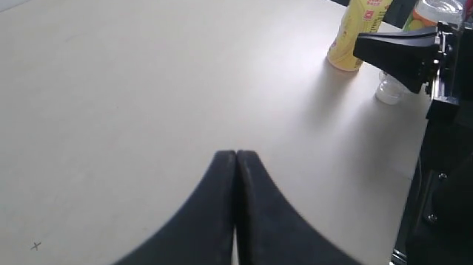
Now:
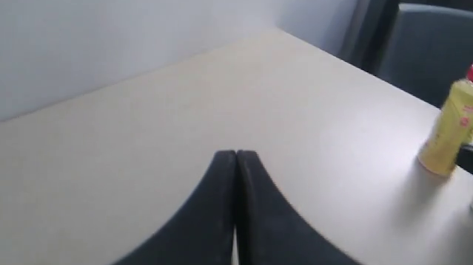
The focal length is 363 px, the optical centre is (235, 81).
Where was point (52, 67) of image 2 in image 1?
out of view
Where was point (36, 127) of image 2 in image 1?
out of view
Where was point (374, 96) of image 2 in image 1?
[286, 3]
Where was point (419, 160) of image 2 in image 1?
[329, 60]
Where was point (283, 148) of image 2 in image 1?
[194, 67]
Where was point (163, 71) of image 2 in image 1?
[46, 0]
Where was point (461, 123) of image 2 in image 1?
[366, 17]
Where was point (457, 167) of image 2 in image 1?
[364, 62]
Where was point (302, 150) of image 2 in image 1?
[214, 67]
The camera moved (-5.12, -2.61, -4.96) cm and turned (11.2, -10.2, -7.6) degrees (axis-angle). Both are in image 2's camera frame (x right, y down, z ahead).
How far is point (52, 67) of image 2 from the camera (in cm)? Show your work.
In image 1: out of view, so can't triangulate
Depth: about 62.9 cm
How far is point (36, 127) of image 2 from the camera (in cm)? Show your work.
In image 1: out of view, so can't triangulate
Depth: about 62.2 cm
